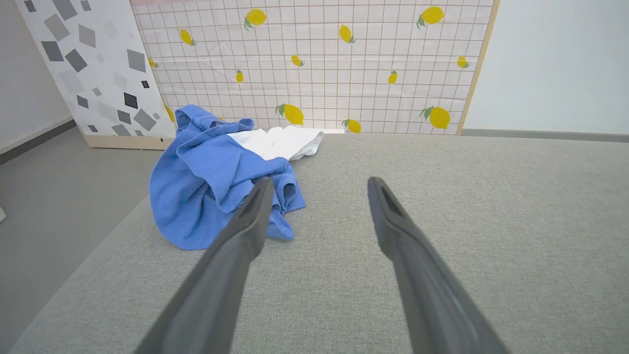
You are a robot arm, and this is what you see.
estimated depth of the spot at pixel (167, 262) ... 10.1 inches
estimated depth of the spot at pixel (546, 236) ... 9.9 inches
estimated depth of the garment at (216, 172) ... 10.7 inches
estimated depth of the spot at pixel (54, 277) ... 25.0 inches
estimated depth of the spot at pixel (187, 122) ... 14.4 inches
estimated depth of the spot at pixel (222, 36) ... 33.3 inches
